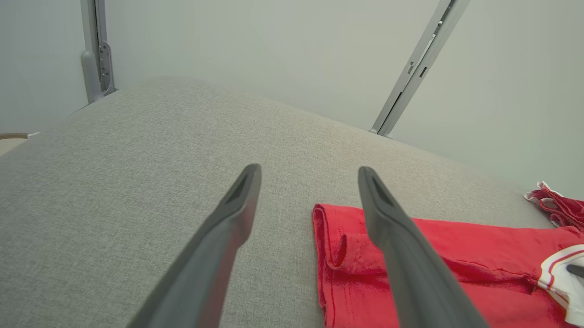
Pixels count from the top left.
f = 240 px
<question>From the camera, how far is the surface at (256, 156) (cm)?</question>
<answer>33.2 cm</answer>
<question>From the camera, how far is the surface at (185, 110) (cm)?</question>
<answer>38.2 cm</answer>
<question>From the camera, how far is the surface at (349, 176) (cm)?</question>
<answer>35.5 cm</answer>
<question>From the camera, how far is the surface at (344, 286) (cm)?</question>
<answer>22.0 cm</answer>
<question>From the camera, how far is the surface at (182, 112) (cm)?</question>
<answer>37.5 cm</answer>
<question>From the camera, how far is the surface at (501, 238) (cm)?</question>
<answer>30.9 cm</answer>
